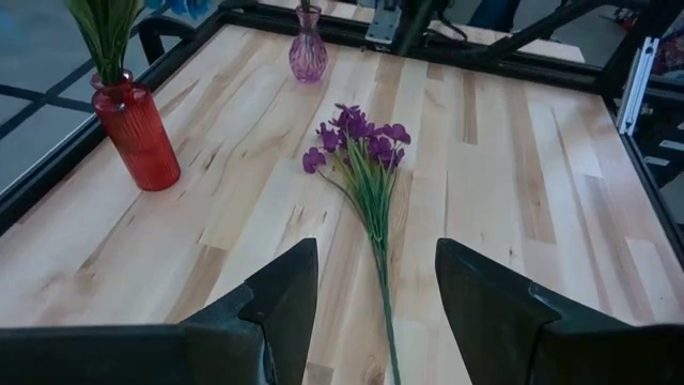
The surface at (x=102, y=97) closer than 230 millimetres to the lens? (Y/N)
N.
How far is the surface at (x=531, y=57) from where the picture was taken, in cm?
65.1 centimetres.
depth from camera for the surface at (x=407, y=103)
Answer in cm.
55.6 centimetres.
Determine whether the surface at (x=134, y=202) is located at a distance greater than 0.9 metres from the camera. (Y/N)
N.
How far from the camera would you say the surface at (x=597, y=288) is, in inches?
14.5 inches.
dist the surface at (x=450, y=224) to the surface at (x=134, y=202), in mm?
363 millimetres.
